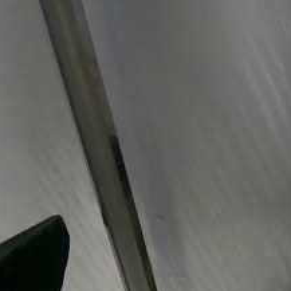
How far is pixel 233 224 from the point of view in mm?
159

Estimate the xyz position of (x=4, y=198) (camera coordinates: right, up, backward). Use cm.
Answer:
(-4.3, -1.6, -17.2)

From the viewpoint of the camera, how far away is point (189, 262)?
16.6 centimetres

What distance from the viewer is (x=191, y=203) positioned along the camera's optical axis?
0.159 meters

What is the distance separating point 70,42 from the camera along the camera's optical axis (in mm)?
151

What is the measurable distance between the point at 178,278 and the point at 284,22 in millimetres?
86

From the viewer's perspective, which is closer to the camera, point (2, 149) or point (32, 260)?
point (32, 260)

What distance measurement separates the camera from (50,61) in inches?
6.06

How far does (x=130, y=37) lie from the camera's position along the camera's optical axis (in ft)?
0.482

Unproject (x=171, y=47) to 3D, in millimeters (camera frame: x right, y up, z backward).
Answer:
(7, 27, -145)

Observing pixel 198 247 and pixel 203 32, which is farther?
pixel 198 247

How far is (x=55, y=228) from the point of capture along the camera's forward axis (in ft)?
0.481

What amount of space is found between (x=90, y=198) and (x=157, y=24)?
0.186ft

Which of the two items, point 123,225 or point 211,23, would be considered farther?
point 123,225

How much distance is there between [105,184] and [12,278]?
0.167 ft

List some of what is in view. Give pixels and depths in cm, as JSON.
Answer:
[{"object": "faintly ribbed white table", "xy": [232, 10], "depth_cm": 13.9}]

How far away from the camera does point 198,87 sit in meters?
0.147

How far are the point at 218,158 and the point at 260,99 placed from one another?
2.2 cm
